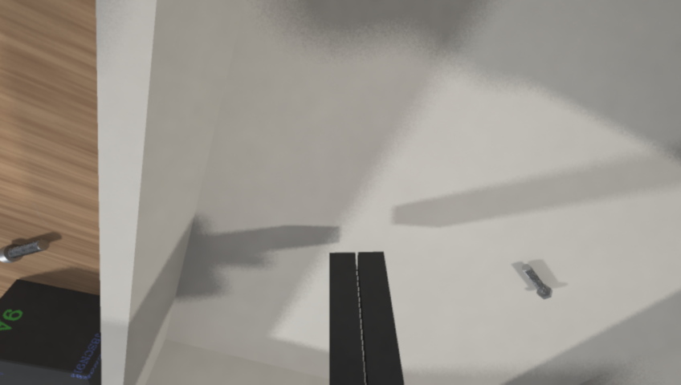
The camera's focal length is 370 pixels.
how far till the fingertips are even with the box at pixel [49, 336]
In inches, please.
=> Along the tool axis, the box at pixel [49, 336] sits beyond the tool tip by 0.3in.
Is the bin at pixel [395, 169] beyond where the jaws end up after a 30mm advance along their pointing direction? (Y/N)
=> N
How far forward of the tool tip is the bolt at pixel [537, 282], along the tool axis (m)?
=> Projected onto the approach axis, the distance from the fingertips to the bolt at pixel [537, 282] comes to 0.007m.
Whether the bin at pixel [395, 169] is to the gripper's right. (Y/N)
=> Y
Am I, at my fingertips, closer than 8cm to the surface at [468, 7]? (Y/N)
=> N
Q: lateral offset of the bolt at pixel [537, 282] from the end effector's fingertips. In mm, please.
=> The side-to-side move that centers the gripper on the bolt at pixel [537, 282] is 88mm right.
